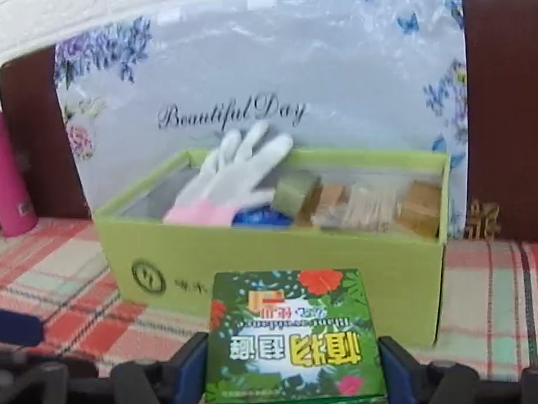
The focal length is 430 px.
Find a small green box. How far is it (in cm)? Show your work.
Pixel: (291, 345)
Edge pixels: (207, 351), (377, 345)
Size in pixels = sqrt((377 - 207)**2 + (351 - 345)**2) = 170 px
Real size ~ 5.3 cm
Depth = focal length * real size / size in pixels = 430 * 5.3 / 170 = 13.4 cm
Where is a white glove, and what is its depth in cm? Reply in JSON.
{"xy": [227, 180], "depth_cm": 36.9}
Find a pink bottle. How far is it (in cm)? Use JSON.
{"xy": [8, 195], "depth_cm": 53.7}
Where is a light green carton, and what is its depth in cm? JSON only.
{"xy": [160, 263], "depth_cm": 32.8}
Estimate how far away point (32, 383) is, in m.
0.077
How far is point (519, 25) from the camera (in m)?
0.306
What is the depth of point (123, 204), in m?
0.367
